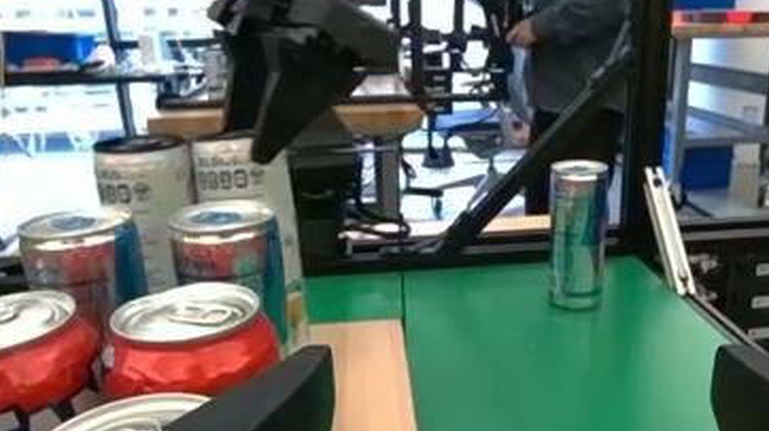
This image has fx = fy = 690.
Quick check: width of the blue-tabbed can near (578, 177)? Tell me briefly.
About 5 cm.
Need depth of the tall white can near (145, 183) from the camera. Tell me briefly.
It's roughly 41 cm from the lens.
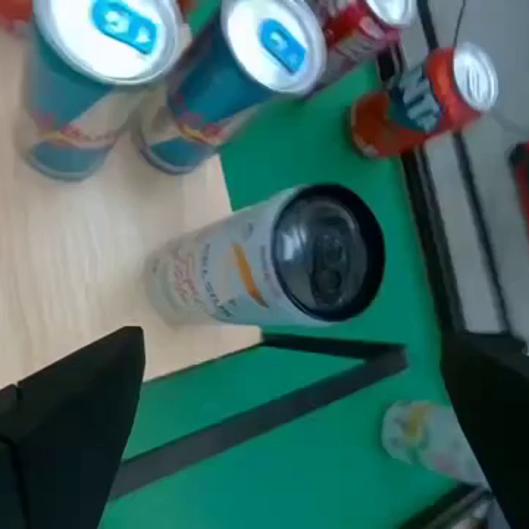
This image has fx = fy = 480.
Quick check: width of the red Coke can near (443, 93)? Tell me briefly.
About 6 cm.
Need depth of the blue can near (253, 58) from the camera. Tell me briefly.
It's roughly 20 cm from the lens.
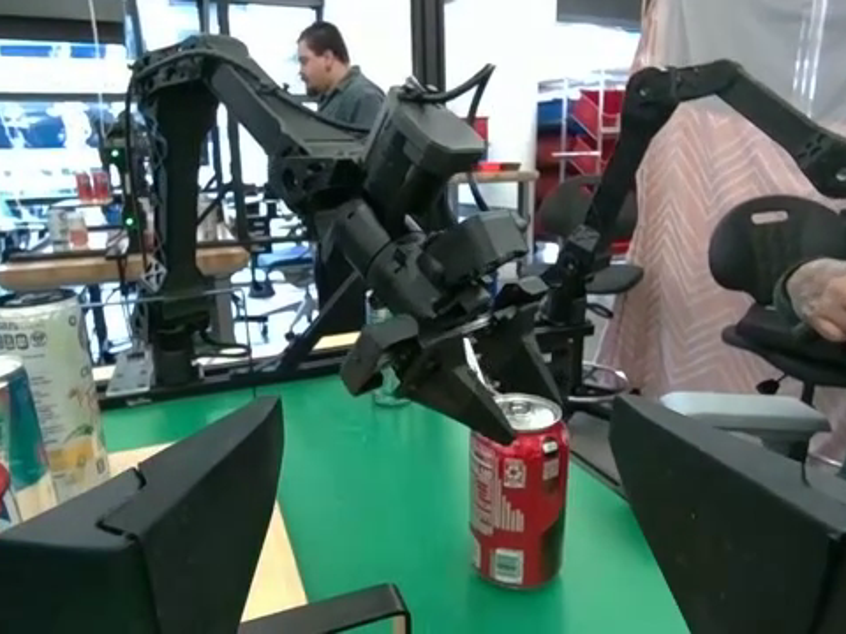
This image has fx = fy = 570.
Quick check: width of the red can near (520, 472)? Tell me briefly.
About 6 cm.
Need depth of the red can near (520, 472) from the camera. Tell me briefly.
It's roughly 37 cm from the lens.
